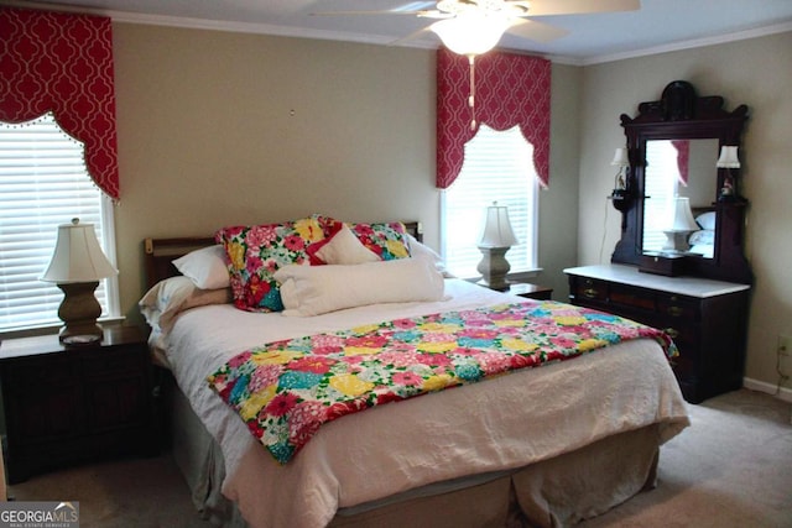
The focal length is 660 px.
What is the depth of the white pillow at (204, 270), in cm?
359.8
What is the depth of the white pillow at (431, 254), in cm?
421.9
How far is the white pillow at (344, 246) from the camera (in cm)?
377.3
